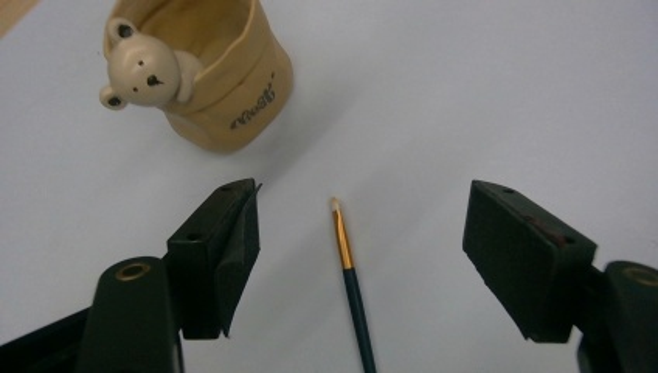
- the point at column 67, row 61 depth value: 0.254 meters
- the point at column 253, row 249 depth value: 0.093 meters
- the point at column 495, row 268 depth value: 0.086 meters
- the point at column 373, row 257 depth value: 0.203 meters
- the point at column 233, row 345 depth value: 0.202 meters
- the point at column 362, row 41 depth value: 0.227 meters
